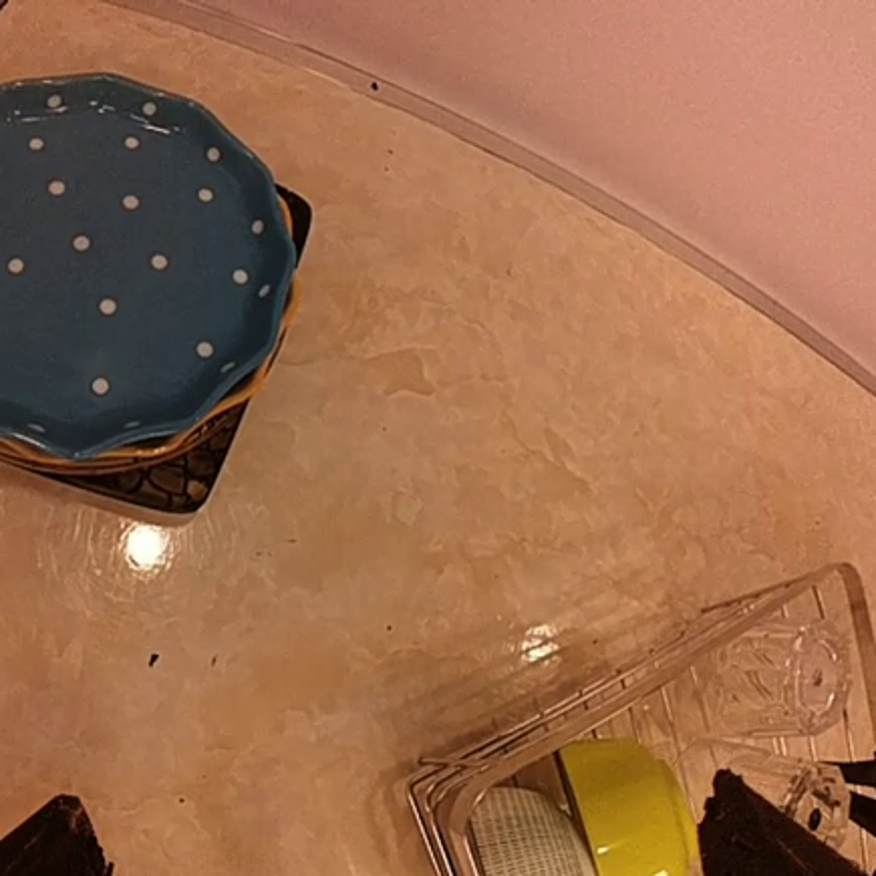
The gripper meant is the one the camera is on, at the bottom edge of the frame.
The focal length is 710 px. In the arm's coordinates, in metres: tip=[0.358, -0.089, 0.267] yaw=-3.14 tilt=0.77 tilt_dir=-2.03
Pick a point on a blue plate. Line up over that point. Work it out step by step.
Blue plate: at (79, 246)
Where the gripper would land: (186, 698)
Offset right in the picture ≈ -0.067 m
Offset up in the picture ≈ 0.201 m
Picture right, in the arm's axes = (cos(yaw), sin(yaw)) = (cos(-3.14), sin(-3.14)) = (-1.000, -0.002)
Picture up, in the arm's axes = (-sin(yaw), cos(yaw)) = (0.002, -1.000)
Move = offset right × picture right + offset up × picture up = -0.067 × (-1.000, -0.002) + 0.201 × (0.002, -1.000) = (0.067, -0.201) m
New position = tip + move = (0.358, -0.089) + (0.067, -0.201) = (0.425, -0.290) m
Distance to move = √(0.067² + (-0.201)²) = 0.212 m
Lined up already (within 0.02 m)? 0.212 ≥ 0.02, so no
